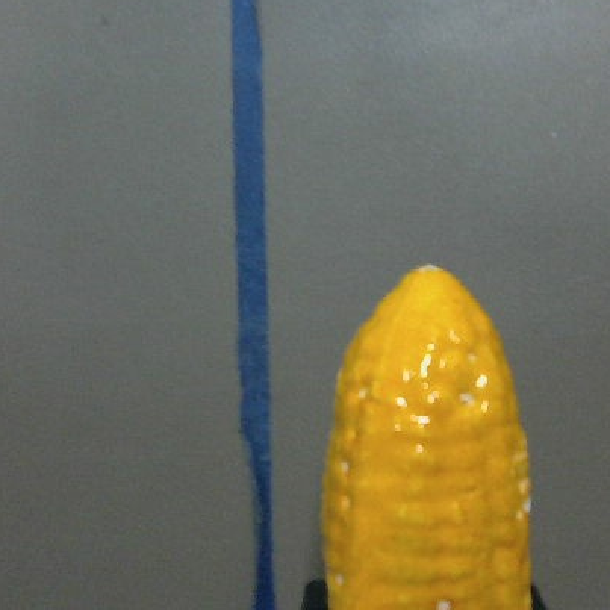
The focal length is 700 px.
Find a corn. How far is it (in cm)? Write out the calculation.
Position in the image: (427, 485)
Edges: (330, 438), (524, 438)
Span in pixels = 524 - 330 = 194 px
True span ≈ 4.3 cm
Distance = focal length * true span / span in pixels = 700 * 4.3 / 194 = 15.5 cm
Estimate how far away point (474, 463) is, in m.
0.14
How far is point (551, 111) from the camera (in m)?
0.22
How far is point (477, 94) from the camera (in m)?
0.22
